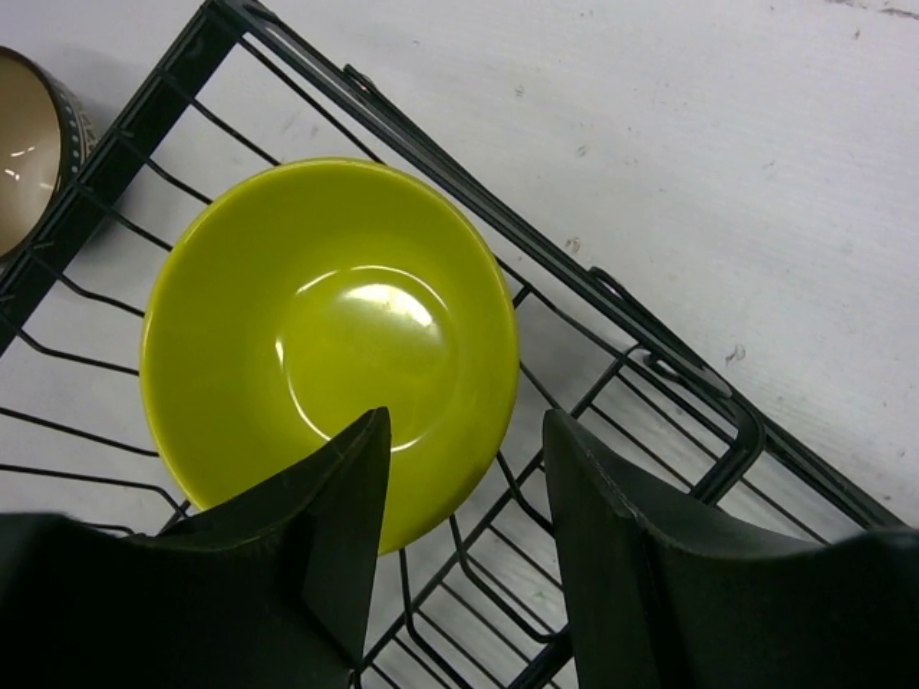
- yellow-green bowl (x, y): <316, 316>
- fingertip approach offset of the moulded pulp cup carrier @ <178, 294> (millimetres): not found
